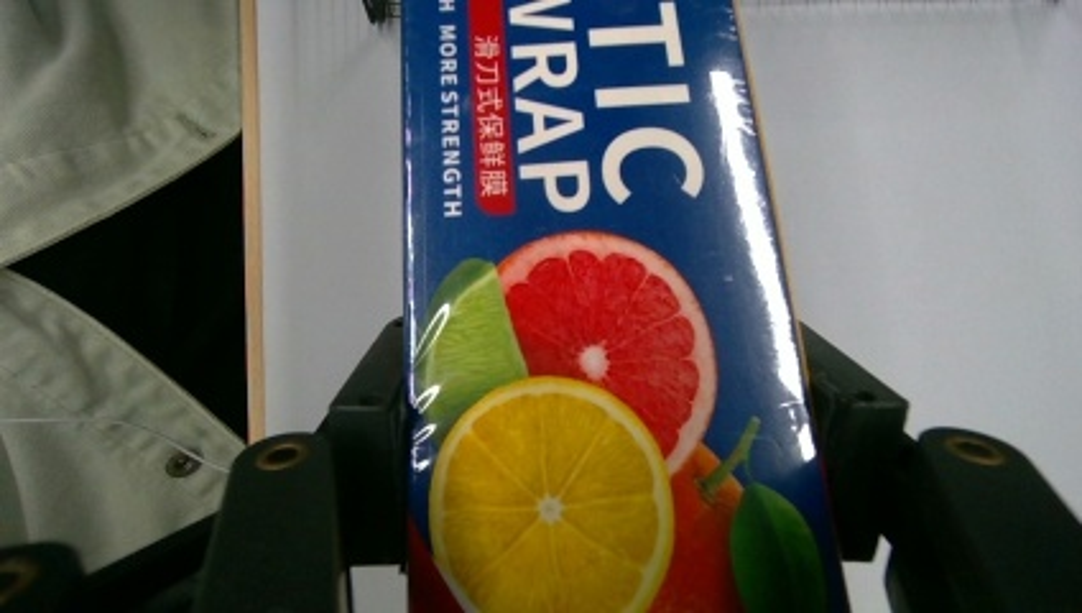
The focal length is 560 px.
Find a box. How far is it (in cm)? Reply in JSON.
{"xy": [618, 491], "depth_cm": 7.1}
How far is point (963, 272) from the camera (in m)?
0.279
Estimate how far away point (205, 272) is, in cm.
31.8
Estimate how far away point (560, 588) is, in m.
0.068
